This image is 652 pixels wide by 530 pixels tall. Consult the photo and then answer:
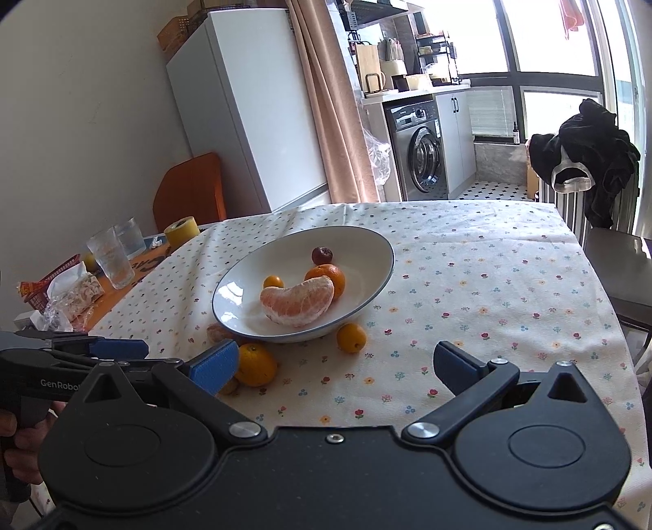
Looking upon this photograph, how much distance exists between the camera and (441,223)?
424mm

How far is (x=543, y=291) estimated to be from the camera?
0.251m

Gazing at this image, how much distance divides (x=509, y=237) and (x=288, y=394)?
1.039ft

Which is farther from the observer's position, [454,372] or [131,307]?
[131,307]

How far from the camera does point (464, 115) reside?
215.1 cm

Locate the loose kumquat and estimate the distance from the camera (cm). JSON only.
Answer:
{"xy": [351, 337], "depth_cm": 25.3}

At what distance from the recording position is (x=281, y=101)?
3.463 ft

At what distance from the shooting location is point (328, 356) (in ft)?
0.864

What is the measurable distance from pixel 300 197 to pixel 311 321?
1015 millimetres

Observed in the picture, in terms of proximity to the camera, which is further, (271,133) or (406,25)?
(406,25)

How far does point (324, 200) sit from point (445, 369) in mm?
1261

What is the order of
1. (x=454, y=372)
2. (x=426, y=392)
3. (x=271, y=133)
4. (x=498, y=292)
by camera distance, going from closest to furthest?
1. (x=454, y=372)
2. (x=426, y=392)
3. (x=498, y=292)
4. (x=271, y=133)

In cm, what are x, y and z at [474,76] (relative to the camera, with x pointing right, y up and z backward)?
(123.1, 168.8, -207.0)

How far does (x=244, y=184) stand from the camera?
1.137 metres

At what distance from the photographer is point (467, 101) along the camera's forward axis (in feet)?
7.153

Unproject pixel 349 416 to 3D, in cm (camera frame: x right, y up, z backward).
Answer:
(1.1, -10.8, -20.6)

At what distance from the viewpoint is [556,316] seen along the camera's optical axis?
22.1cm

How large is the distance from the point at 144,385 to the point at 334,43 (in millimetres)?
1417
